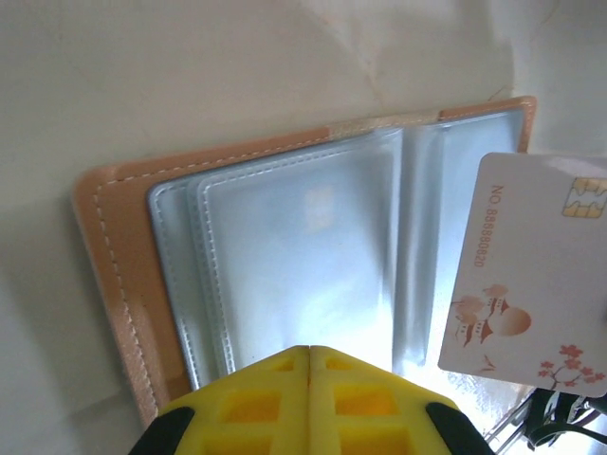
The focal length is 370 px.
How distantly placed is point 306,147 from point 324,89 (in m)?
0.02

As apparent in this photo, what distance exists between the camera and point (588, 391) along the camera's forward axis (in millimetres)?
117

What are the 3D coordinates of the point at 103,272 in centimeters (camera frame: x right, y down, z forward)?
(-3.9, 0.9, 7.2)

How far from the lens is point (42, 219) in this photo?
0.07 m

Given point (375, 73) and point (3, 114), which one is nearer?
point (3, 114)

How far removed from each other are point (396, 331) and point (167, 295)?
8.5cm

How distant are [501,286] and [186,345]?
0.09 meters

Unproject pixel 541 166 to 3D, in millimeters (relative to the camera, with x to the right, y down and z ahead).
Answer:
(64, -16, 100)

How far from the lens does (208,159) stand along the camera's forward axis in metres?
0.08

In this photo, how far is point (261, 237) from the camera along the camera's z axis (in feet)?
0.28

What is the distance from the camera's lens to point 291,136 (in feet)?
0.30

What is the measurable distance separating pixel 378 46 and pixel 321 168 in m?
0.04

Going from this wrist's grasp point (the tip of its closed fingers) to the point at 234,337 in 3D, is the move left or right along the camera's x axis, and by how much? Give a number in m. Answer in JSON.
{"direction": "left", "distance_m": 0.019}

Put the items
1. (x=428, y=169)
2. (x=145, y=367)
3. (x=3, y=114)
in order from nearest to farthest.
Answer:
(x=3, y=114)
(x=145, y=367)
(x=428, y=169)

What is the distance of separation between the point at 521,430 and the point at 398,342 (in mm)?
257

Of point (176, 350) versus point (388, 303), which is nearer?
point (176, 350)

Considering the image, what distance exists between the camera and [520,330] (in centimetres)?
11.5

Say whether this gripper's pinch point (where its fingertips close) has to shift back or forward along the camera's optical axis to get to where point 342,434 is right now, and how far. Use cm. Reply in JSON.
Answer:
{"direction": "back", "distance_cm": 3.6}

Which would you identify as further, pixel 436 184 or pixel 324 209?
pixel 436 184

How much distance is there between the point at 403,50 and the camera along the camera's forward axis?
0.10m

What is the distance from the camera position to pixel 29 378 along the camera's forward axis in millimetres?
75

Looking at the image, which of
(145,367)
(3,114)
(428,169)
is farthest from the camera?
(428,169)

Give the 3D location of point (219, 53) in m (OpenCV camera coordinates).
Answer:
(-0.017, -0.036, 0.077)

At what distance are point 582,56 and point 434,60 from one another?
103 millimetres

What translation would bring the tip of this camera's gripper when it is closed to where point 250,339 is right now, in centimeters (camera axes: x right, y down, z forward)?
(-1.5, -0.6, 0.1)

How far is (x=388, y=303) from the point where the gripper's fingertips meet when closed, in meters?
0.04

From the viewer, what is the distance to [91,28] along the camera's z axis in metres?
0.06
